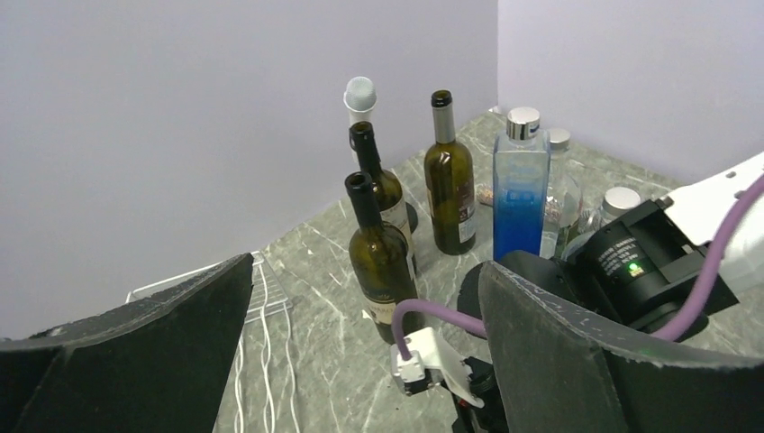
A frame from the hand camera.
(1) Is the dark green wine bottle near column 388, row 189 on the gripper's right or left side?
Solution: right
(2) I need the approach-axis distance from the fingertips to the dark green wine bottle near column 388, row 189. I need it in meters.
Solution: about 0.299 meters
